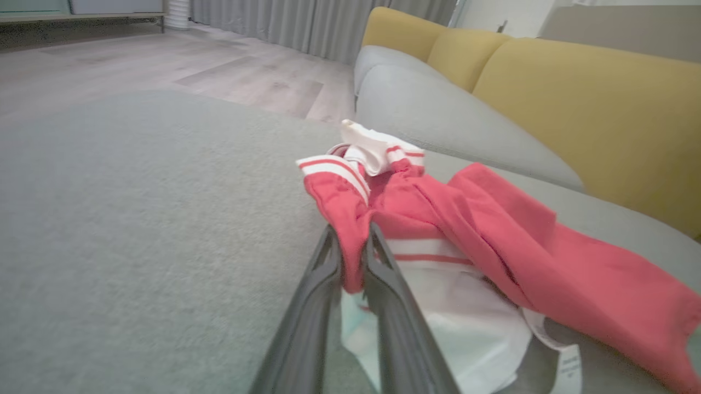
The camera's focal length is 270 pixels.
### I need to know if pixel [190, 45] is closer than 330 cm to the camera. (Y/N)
Y.

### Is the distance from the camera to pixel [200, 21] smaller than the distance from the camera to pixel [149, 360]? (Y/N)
N.

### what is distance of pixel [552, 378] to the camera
Its depth is about 15.4 cm.

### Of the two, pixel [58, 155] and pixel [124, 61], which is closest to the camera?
That would be pixel [58, 155].

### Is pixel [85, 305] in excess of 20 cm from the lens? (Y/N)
N.

